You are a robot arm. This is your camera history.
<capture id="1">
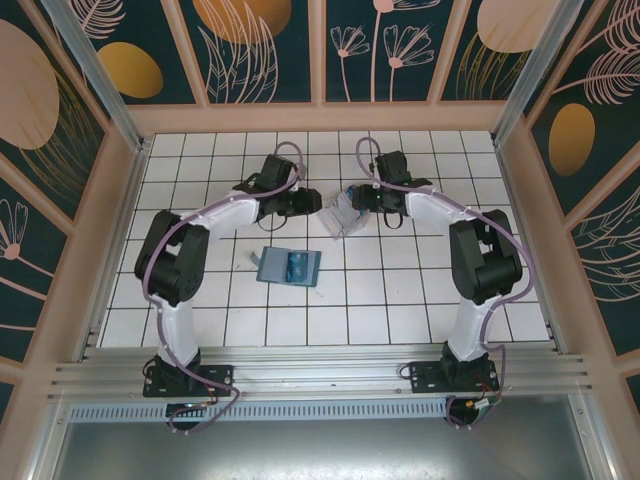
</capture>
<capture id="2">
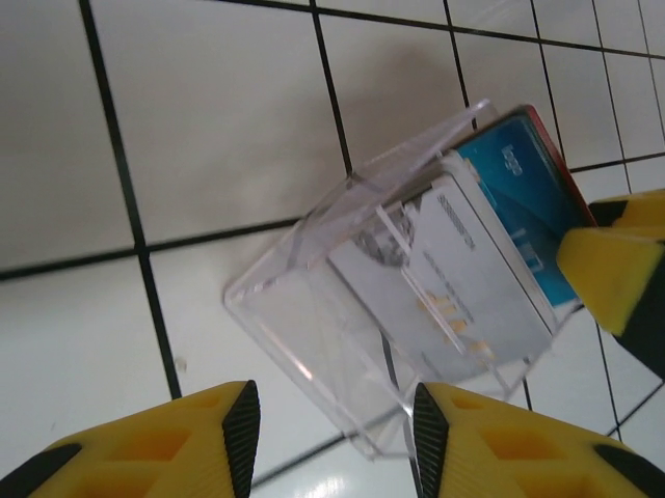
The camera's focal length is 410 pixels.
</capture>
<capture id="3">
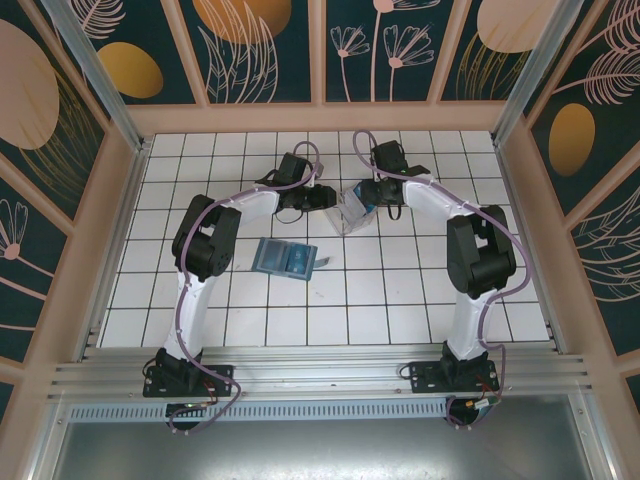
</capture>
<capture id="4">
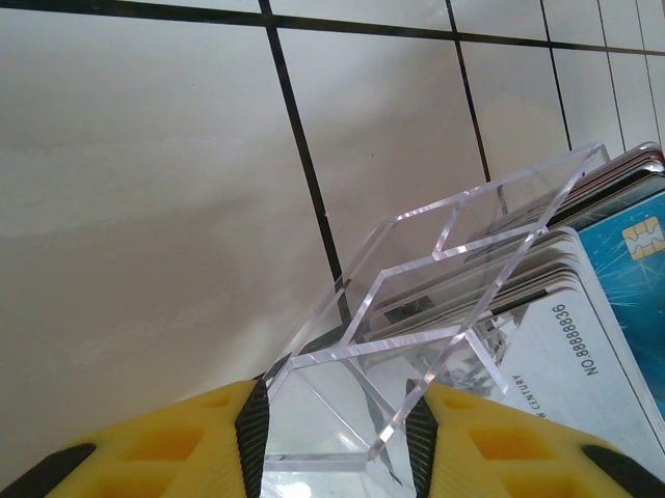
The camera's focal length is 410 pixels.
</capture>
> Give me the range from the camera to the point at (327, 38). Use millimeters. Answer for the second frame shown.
201 millimetres
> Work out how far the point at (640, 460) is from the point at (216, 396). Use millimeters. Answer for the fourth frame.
110 millimetres
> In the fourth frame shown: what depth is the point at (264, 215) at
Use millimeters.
117 millimetres
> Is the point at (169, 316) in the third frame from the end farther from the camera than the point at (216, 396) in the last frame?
yes
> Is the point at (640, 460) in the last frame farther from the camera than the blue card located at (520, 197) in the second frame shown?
no
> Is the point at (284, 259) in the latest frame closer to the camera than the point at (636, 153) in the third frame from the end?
yes
